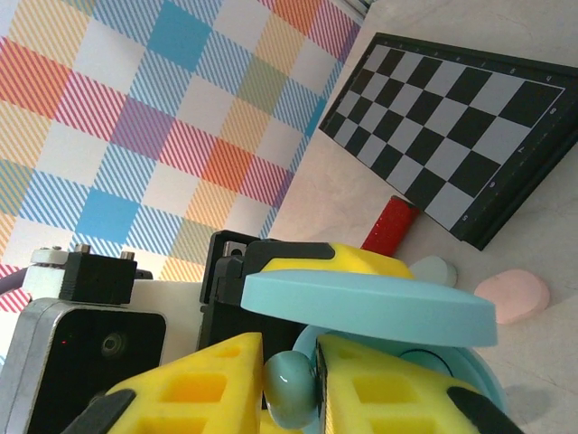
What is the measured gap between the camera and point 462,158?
377 mm

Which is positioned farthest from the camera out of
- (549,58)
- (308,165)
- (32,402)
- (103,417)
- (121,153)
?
(308,165)

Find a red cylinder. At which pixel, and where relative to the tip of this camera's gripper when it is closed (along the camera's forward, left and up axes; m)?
[387, 227], offset (0.350, -0.127, 0.024)

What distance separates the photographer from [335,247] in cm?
11.9

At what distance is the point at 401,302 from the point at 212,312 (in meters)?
0.098

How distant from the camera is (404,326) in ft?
0.209

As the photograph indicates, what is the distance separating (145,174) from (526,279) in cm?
60.6

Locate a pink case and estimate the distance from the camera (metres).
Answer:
(512, 296), 0.311 metres

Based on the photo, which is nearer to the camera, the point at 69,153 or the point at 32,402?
the point at 32,402

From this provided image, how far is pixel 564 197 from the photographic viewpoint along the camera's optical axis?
1.064 feet

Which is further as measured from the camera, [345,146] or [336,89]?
[336,89]

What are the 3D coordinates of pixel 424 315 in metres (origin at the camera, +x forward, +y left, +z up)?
(0.064, -0.025, -0.017)

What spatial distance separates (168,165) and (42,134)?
0.204m

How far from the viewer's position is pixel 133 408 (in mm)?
58

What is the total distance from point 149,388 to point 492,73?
0.442 meters

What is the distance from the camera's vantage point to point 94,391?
10.8cm

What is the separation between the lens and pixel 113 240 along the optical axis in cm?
66.9

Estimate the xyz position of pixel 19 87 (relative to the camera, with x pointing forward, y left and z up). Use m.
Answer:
(0.544, 0.411, 0.203)

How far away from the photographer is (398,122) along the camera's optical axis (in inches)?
18.58
